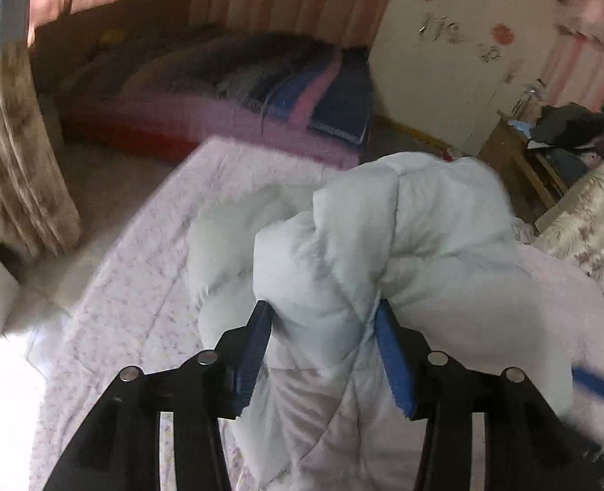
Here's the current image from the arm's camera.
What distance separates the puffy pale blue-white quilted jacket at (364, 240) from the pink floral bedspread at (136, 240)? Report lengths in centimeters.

24.9

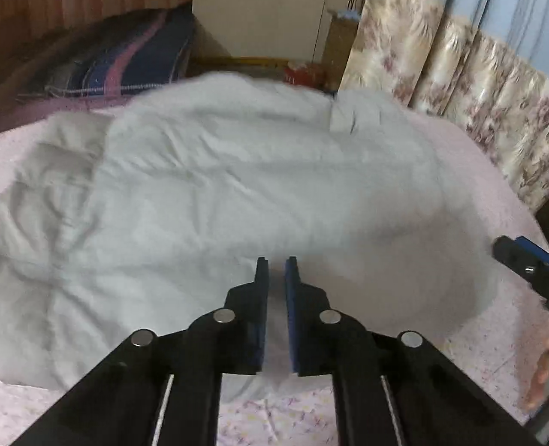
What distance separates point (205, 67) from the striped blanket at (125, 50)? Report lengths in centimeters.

119.9

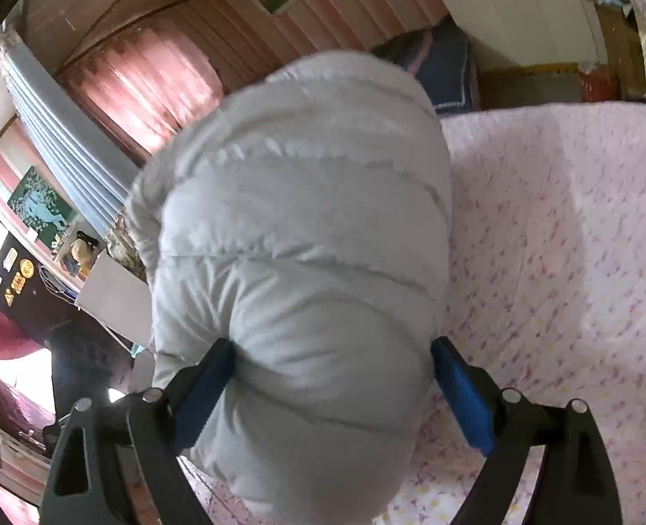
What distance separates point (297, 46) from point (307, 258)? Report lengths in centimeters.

345.4

